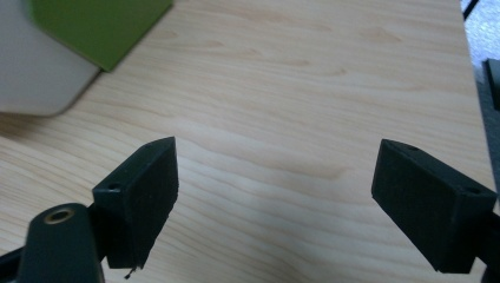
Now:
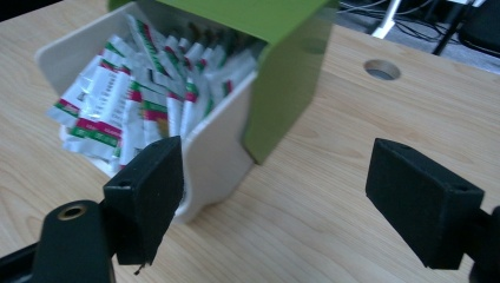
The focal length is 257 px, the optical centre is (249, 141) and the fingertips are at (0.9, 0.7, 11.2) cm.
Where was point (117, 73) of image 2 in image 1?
out of view
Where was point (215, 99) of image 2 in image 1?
out of view
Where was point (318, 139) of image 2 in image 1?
[178, 39]
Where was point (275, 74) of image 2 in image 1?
out of view
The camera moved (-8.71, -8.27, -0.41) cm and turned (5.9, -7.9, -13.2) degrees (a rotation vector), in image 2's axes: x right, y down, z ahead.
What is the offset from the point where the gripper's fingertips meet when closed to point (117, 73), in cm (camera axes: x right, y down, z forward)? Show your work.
In image 1: out of view, so can't triangulate
Depth by eye ≈ 19.5 cm
Right of the camera = (x − centre x) × depth ÷ focal length = (117 − 249) × 19.5 ÷ 257 = -10.0 cm
Down from the camera = (y − centre y) × depth ÷ focal length = (73 − 141) × 19.5 ÷ 257 = -5.2 cm
From the fingertips = (right, down, depth) − fingertips = (-10.0, -5.2, 19.5) − (0.9, 0.7, 11.2) = (-10.9, -5.9, 8.3) cm
Would closing now pinch that exact spot? no
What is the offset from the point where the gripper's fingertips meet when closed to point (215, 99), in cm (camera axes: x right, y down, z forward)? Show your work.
In image 1: out of view, so can't triangulate
Depth by eye ≈ 18.1 cm
Right of the camera = (x − centre x) × depth ÷ focal length = (215 − 249) × 18.1 ÷ 257 = -2.4 cm
Down from the camera = (y − centre y) × depth ÷ focal length = (99 − 141) × 18.1 ÷ 257 = -3.0 cm
From the fingertips = (right, down, depth) − fingertips = (-2.4, -3.0, 18.1) − (0.9, 0.7, 11.2) = (-3.3, -3.7, 6.9) cm
Would closing now pinch that exact spot? no
